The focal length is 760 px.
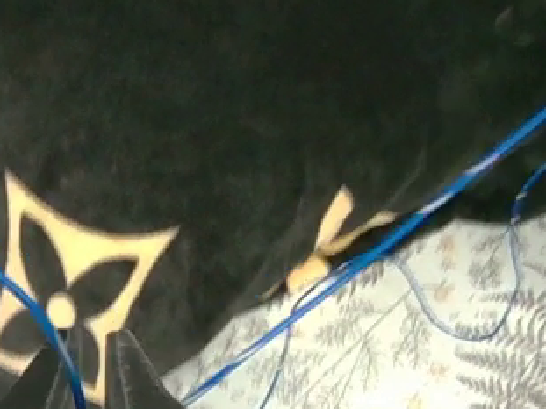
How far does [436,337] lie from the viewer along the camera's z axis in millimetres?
562

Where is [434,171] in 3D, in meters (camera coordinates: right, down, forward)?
(0.103, -0.021, 0.539)

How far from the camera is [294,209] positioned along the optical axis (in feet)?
1.579

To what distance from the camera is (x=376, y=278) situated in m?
0.590

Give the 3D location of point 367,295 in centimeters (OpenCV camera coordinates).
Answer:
(6.6, 6.8, 58.2)

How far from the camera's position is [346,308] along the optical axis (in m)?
0.577

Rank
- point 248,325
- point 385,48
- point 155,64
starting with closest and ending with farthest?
point 155,64
point 385,48
point 248,325

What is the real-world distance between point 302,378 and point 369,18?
24.7cm

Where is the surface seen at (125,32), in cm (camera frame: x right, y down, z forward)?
(-8.5, -9.9, 43.2)

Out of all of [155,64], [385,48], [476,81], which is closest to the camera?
[155,64]

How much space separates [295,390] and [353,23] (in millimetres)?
249

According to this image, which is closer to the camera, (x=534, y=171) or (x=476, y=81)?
(x=476, y=81)

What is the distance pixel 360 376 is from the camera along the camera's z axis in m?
0.546

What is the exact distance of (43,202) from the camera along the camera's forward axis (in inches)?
16.73

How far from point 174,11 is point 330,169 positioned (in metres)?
0.135

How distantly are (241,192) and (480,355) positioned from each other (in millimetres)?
215

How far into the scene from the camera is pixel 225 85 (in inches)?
17.45

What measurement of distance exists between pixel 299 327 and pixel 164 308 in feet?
0.443

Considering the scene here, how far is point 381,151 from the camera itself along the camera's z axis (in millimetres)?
501

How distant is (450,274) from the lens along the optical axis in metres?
0.589

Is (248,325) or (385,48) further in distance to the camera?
(248,325)

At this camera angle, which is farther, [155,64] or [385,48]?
[385,48]

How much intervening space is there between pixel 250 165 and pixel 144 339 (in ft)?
0.423
